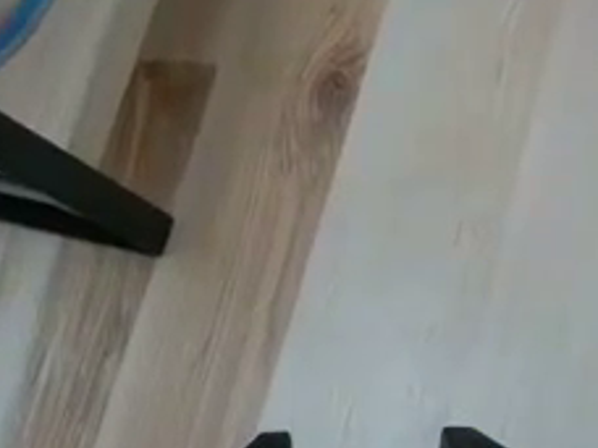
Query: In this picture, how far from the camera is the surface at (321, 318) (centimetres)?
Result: Roughly 20.0 centimetres.
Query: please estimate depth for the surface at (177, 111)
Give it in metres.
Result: Maybe 0.239 metres.
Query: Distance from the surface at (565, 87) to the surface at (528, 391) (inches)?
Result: About 2.7 inches apart.
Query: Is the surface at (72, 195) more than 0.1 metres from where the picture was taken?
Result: Yes.
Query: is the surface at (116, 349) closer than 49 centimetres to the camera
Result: Yes.
